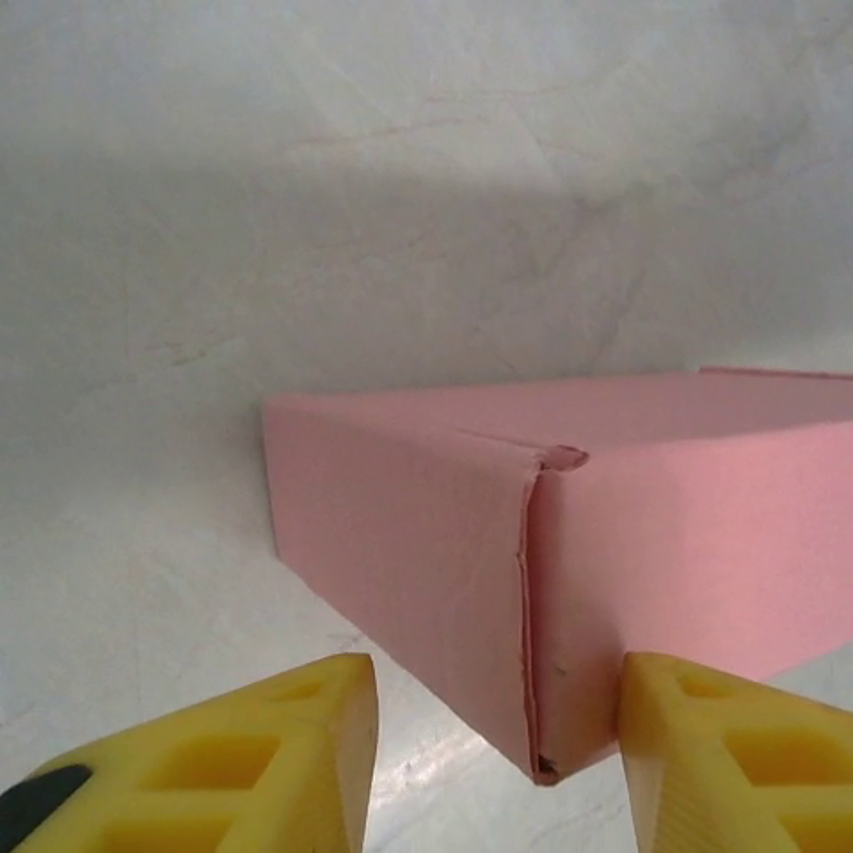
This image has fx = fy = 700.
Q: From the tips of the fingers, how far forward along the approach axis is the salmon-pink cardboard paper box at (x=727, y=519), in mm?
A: about 16 mm
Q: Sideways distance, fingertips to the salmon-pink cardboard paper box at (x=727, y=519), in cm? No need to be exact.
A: 3 cm right
